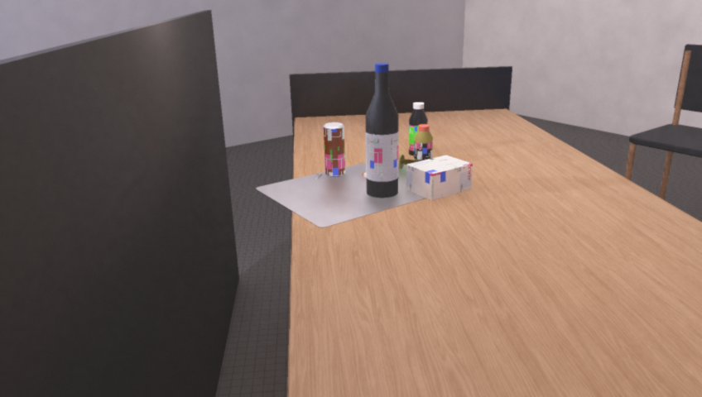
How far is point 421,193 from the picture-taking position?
51.74 inches

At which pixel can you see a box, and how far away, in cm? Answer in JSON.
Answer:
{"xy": [439, 177], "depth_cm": 128.3}

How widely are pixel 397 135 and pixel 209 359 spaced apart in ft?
2.85

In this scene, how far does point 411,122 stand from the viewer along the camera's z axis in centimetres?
161.0

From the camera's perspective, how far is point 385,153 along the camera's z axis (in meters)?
1.28

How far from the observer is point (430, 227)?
45.50 inches

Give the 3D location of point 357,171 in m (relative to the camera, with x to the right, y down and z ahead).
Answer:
(0.017, -0.072, 1.507)

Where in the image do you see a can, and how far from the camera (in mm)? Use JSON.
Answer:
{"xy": [334, 149], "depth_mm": 1437}

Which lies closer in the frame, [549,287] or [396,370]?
[396,370]

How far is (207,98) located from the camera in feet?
6.03

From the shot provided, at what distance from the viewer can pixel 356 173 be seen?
149.4 cm

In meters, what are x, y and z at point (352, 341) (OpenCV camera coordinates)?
(0.002, 0.200, 0.789)

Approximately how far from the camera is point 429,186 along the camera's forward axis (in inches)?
50.65

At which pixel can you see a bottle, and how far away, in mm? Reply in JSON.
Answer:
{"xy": [423, 143], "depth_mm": 1526}

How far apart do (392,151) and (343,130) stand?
201 mm

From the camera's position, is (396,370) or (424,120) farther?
(424,120)

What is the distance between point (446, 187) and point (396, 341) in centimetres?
58.6

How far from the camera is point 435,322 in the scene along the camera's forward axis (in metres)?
0.83

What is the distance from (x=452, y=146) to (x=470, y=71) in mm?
563

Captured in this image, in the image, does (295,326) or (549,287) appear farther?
(549,287)
